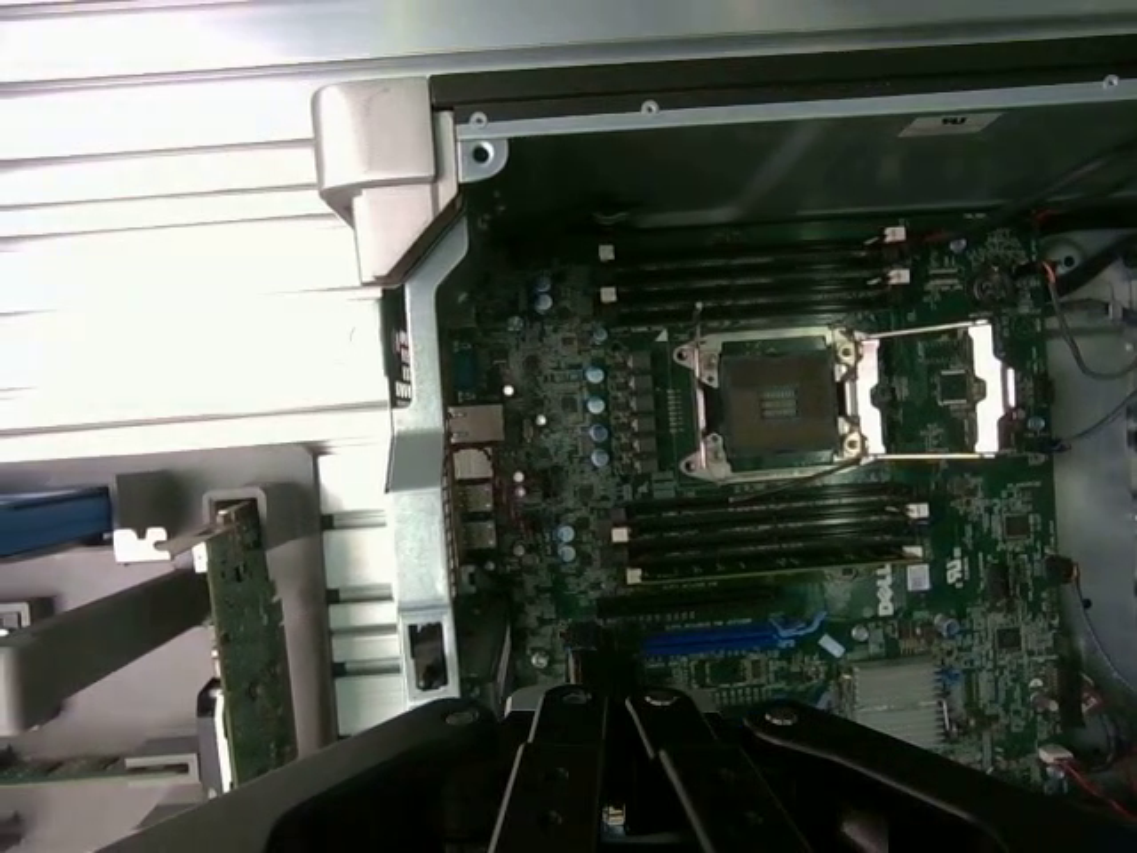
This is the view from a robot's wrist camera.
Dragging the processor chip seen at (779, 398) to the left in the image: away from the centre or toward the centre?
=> toward the centre
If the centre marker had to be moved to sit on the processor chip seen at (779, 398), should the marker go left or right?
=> right
